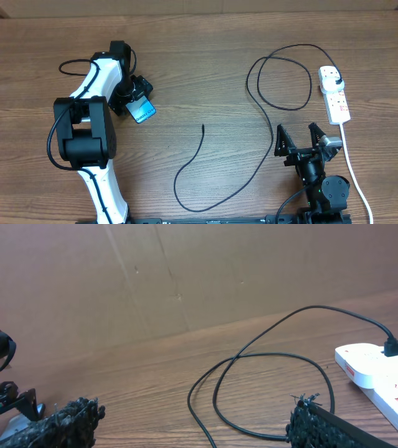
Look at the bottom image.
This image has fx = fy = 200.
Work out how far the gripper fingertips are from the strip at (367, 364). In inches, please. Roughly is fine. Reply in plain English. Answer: It's 11 in.
